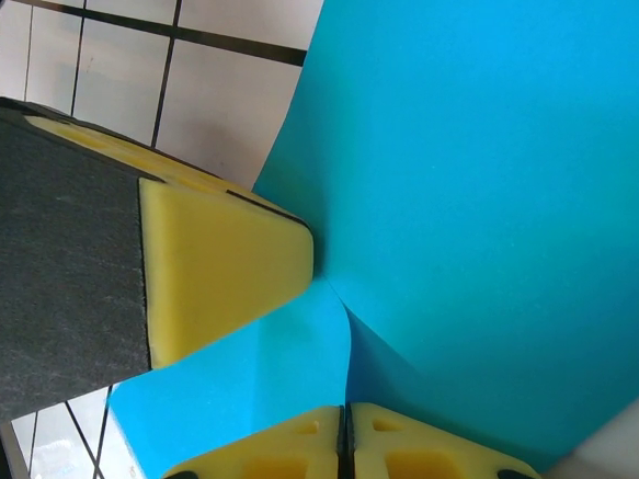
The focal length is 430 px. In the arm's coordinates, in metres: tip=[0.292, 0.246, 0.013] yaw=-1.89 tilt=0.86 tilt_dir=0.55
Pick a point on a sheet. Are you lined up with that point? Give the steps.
Sheet: pixel (514, 219)
Where the gripper would land, going straight down: (363, 421)
Gap right in the image: about 0.036 m
Gap up in the image: about 0.041 m
Image right, in the arm's axes = (cos(yaw), sin(yaw)) = (cos(-1.89), sin(-1.89)) = (-0.314, -0.949)
Image up, in the arm's axes = (-sin(yaw), cos(yaw)) = (0.949, -0.314)
Move = gap right * image right + gap up * image up = 0.036 * (-0.314, -0.949) + 0.041 * (0.949, -0.314) = (0.028, -0.047) m
Target = tip + move = (0.292, 0.246) + (0.028, -0.047) = (0.320, 0.199) m
Length of the move = sqrt(0.028^2 + (-0.047)^2) = 0.055 m
Lined up (within 0.02 m)? 0.055 >= 0.02, so no
